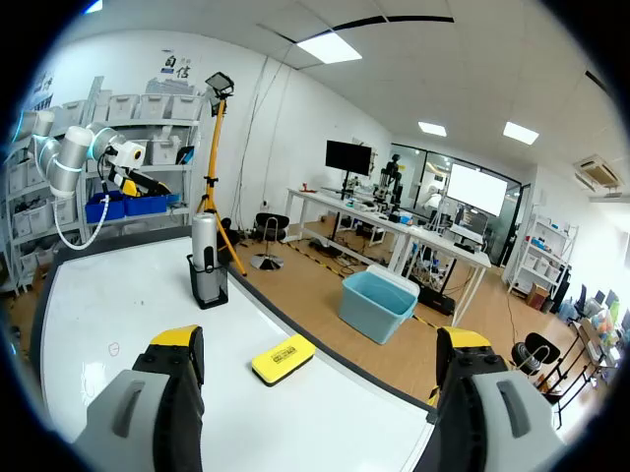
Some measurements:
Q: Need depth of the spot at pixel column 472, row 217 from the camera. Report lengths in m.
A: Approx. 1.650 metres.
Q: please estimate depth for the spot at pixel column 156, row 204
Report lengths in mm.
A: Approx. 1384 millimetres.
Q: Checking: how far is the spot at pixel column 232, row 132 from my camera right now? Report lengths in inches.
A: Approx. 87.0 inches.
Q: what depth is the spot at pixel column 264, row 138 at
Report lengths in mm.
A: Approx. 2591 millimetres.
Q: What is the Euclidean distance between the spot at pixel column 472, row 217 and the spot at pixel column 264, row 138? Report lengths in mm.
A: Approx. 2768 millimetres.
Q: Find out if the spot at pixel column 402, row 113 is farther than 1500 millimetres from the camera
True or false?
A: True.
